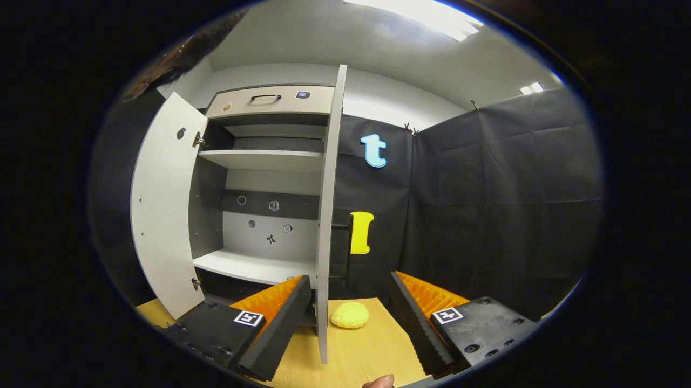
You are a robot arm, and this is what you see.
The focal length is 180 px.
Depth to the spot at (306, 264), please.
68.7 centimeters
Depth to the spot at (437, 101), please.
269.2 centimeters
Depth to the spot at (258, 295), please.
9.5 centimeters
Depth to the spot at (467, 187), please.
77.6 centimeters
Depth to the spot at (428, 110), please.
255.7 centimeters
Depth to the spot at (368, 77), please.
228.1 centimeters
